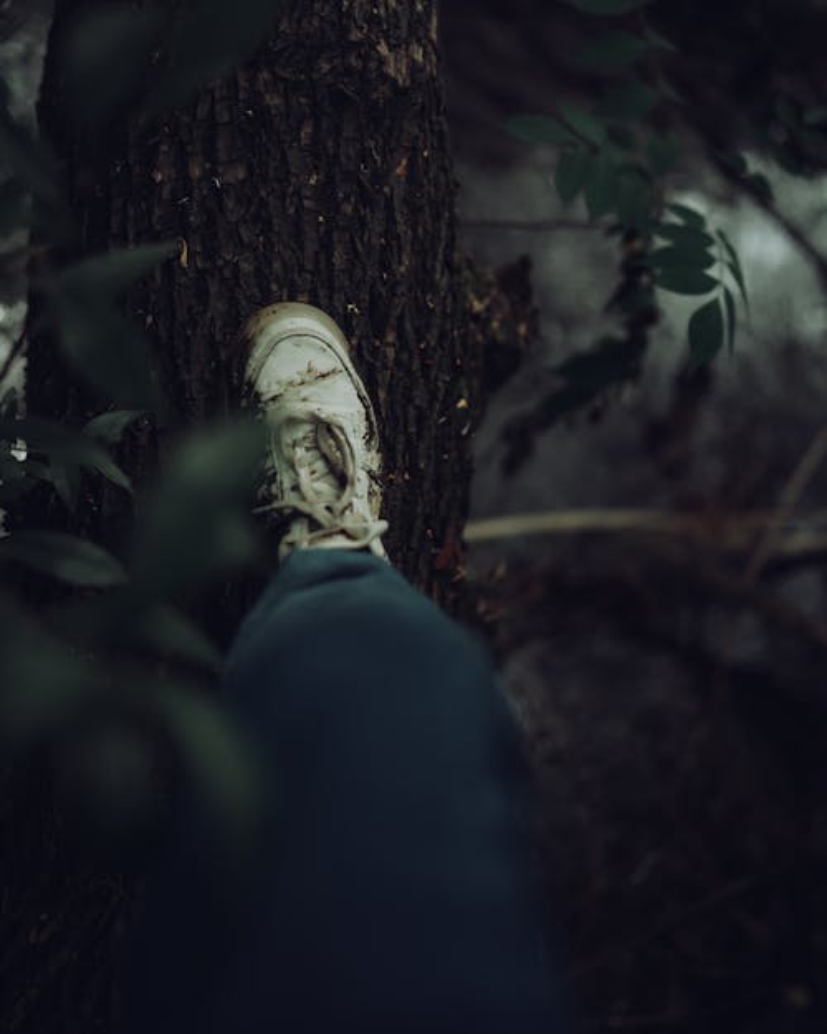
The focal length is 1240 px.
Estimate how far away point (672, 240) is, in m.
0.862
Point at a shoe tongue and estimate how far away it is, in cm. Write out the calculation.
Location: (325, 454)
Endpoints: (310, 421), (339, 492)
Apparent size = sqrt((339 - 310)^2 + (492 - 421)^2) = 77 px
True size ≈ 5.3 cm
Distance = focal length * true size / apparent size = 1240 * 5.3 / 77 = 85.4 cm
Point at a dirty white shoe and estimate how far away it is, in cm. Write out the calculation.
Location: (313, 430)
Endpoints: (286, 301), (339, 546)
Apparent size = sqrt((339 - 286)^2 + (546 - 301)^2) = 251 px
True size ≈ 17.2 cm
Distance = focal length * true size / apparent size = 1240 * 17.2 / 251 = 85.0 cm
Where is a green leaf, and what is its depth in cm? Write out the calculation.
Location: (200, 512)
Endpoints: (156, 598), (250, 422)
Apparent size = sqrt((250 - 156)^2 + (598 - 422)^2) = 200 px
True size ≈ 7.6 cm
Distance = focal length * true size / apparent size = 1240 * 7.6 / 200 = 47.1 cm
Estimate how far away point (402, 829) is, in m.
0.595
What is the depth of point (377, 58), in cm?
85.0
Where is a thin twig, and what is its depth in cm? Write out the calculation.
Location: (526, 224)
Endpoints: (460, 224), (594, 227)
Apparent size = sqrt((594 - 460)^2 + (227 - 224)^2) = 134 px
True size ≈ 11.8 cm
Distance = focal length * true size / apparent size = 1240 * 11.8 / 134 = 109.2 cm
